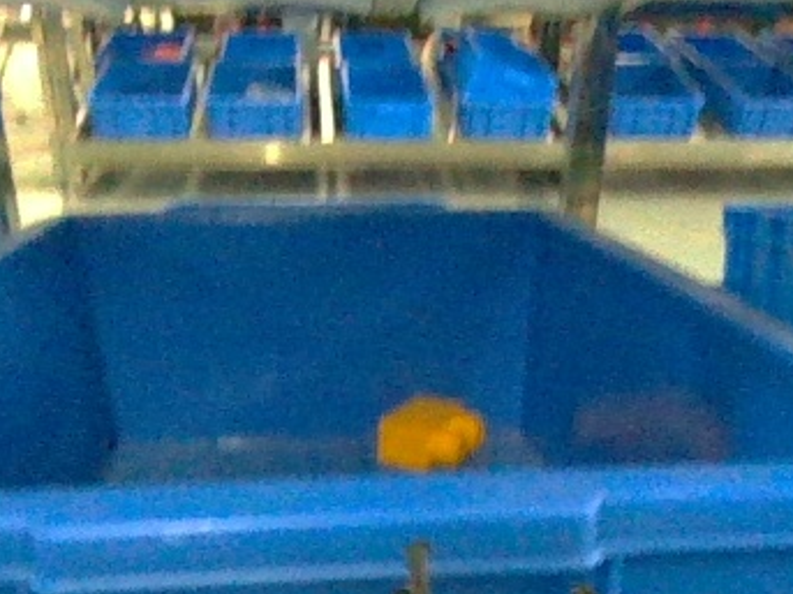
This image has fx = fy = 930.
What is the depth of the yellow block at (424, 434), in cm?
64.6
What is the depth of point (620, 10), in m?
0.889
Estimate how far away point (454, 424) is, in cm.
63.9
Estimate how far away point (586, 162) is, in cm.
103.3
